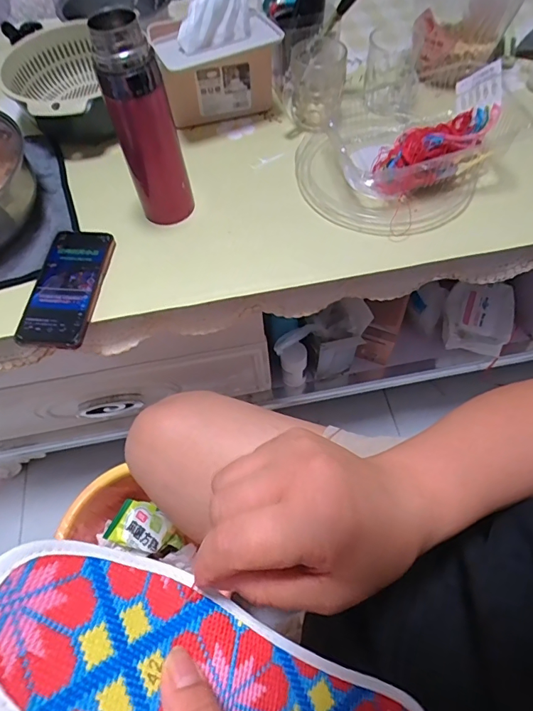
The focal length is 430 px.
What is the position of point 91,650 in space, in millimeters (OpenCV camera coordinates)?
(-70, 118, 171)

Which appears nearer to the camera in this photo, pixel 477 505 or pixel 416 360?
pixel 477 505

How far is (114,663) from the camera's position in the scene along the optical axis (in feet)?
0.57

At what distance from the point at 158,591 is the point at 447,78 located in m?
0.74

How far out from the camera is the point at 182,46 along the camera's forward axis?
0.58m

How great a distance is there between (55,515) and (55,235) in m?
0.62

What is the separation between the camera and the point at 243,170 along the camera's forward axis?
0.60 m

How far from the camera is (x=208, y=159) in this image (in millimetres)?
600

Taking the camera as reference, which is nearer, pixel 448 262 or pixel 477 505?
pixel 477 505

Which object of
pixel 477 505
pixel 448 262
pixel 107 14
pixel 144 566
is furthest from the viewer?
pixel 448 262

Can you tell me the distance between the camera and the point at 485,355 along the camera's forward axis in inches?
32.49

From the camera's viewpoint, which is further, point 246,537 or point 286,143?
point 286,143

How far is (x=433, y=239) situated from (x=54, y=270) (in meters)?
0.47

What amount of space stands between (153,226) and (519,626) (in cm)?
53.5

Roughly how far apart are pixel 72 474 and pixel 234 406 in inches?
23.26

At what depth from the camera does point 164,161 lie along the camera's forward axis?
49.4cm

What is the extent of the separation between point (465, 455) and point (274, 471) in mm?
133

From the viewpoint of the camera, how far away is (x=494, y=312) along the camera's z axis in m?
0.84

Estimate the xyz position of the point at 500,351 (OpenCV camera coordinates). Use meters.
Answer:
(0.445, -0.007, 0.813)

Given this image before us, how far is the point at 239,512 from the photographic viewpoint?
19.1cm

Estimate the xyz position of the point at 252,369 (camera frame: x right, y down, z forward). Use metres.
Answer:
(-0.024, 0.024, 0.732)

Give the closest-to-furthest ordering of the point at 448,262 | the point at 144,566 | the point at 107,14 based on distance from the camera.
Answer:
the point at 144,566 < the point at 107,14 < the point at 448,262

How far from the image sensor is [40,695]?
0.15 metres
